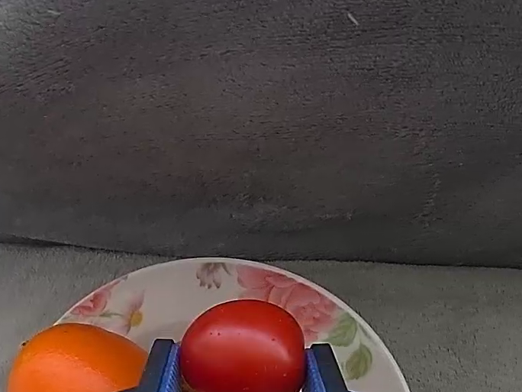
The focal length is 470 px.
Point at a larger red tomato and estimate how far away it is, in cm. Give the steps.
Position in the image: (243, 352)
Edge pixels: (179, 357), (304, 357)
Apparent size = 304 − 179 = 125 px
Actual size ≈ 3.1 cm
Distance from the camera = focal length × actual size ÷ apparent size = 470 × 3.1 ÷ 125 = 11.7 cm
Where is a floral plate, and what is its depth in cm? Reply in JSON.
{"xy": [150, 303], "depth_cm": 21.2}
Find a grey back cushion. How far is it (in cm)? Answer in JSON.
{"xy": [434, 34], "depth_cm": 11.4}
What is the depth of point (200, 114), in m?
0.163
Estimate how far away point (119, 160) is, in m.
0.192
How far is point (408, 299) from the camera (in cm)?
21.2
